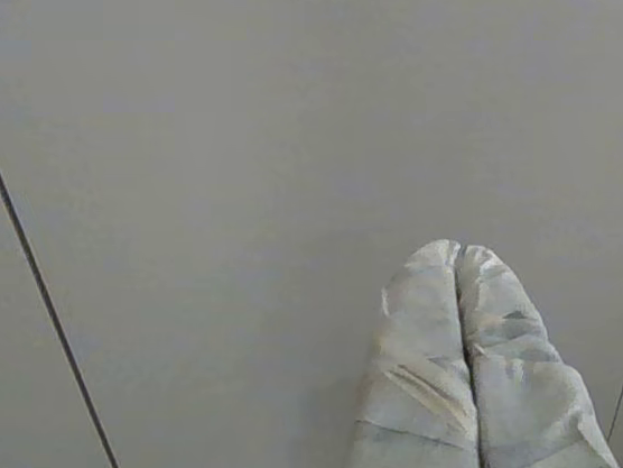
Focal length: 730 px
Q: Check the photo: how much farther is pixel 316,414 than pixel 485,45?
A: about 175 mm
Q: Check the photo: how much farther is pixel 187,394 than pixel 92,46?
A: about 164 mm
Q: distance camera pixel 520,241
A: about 545 mm
Q: In this picture, how far from the camera is pixel 81,193?
A: about 481 mm
Q: What's the depth to pixel 296,149?
A: about 482 mm
